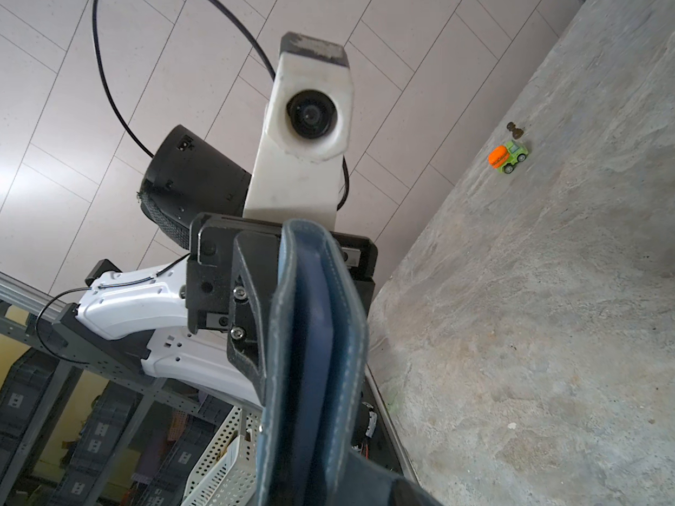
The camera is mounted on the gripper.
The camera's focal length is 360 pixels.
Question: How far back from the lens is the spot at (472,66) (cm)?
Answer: roughly 74.4 cm

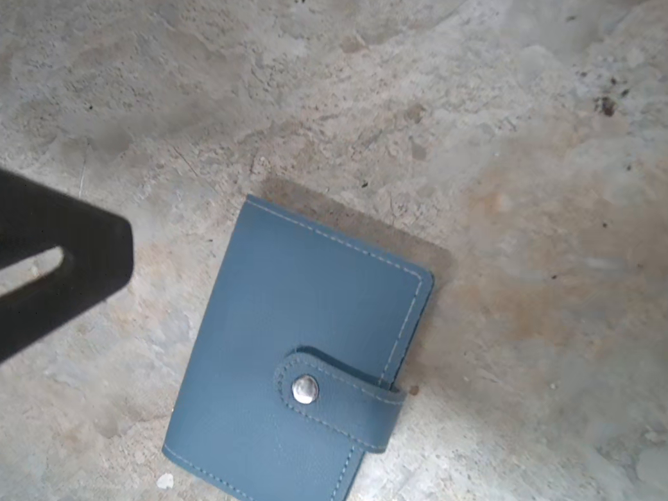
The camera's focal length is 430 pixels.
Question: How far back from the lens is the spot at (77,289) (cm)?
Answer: roughly 9.0 cm

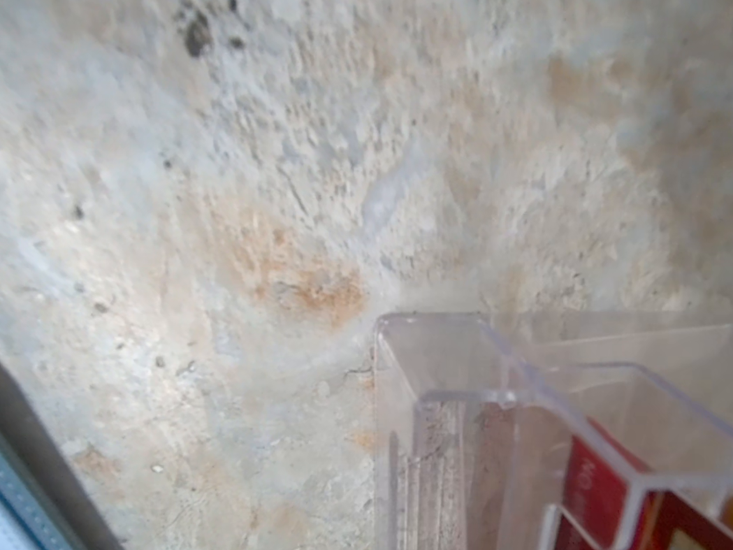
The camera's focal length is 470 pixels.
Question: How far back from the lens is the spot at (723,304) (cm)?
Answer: roughly 10.1 cm

